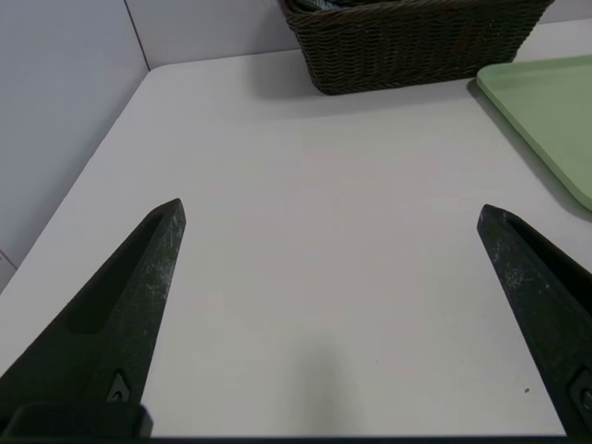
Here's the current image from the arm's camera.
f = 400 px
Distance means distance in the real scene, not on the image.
As the crow flies, the spot at (x=467, y=325) to the spot at (x=385, y=422) is 75 millimetres.
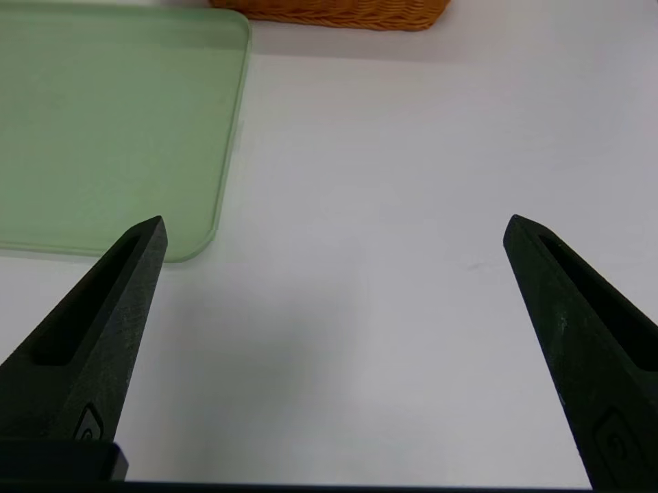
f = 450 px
As the crow flies, the spot at (x=629, y=270) to the spot at (x=418, y=337) is 171 millimetres.
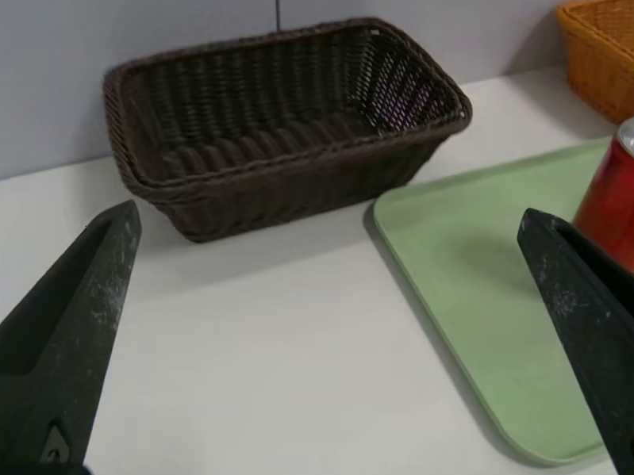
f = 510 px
As the crow flies, the spot at (x=279, y=364) to the spot at (x=535, y=135) is 392 millimetres.
